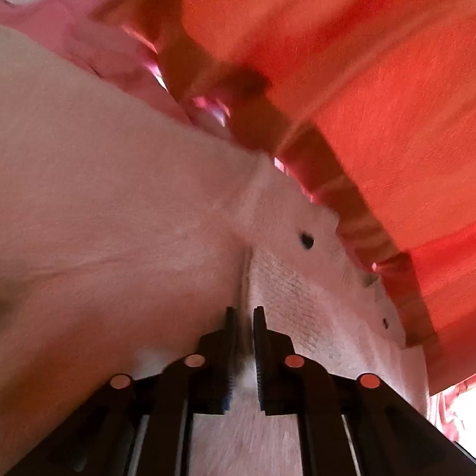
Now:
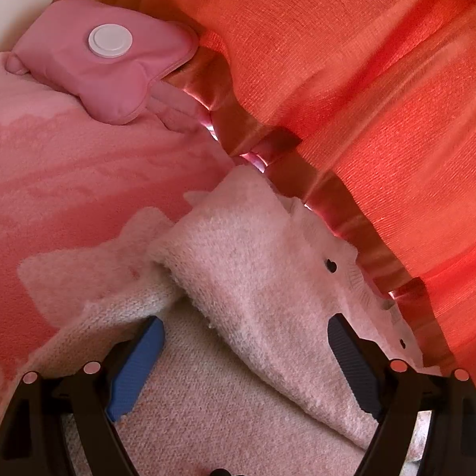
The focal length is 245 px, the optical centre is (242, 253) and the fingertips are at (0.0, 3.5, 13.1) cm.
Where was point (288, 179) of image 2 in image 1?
[253, 129]
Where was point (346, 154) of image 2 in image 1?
[330, 101]
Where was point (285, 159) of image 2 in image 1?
[250, 105]
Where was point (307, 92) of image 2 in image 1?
[280, 23]
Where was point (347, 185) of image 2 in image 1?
[329, 139]
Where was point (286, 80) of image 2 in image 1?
[252, 6]
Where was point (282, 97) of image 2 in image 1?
[247, 27]
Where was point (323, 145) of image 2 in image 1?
[300, 89]
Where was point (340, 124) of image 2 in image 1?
[324, 64]
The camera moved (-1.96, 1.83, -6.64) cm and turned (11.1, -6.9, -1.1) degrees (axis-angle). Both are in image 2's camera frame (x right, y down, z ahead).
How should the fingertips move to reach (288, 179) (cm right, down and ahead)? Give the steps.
In image 1: (253, 129)
Lens distortion: too large to triangulate
Estimated depth ≈ 33.0 cm
Right of the camera ≈ 6.5 cm
Down from the camera ≈ -10.3 cm
Offset = (right, down, depth) - fingertips = (6.5, -10.3, 33.0) - (0.0, 3.5, 13.1) = (6.5, -13.8, 19.9) cm
Would the fingertips close on that exact spot? no
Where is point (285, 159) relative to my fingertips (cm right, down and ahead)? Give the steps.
In image 1: (250, 105)
Lens distortion: too large to triangulate
Estimated depth ≈ 32.1 cm
Right of the camera ≈ 6.0 cm
Down from the camera ≈ -13.1 cm
Offset = (right, down, depth) - fingertips = (6.0, -13.1, 32.1) - (0.0, 3.5, 13.1) = (6.0, -16.6, 19.0) cm
Would the fingertips close on that exact spot? no
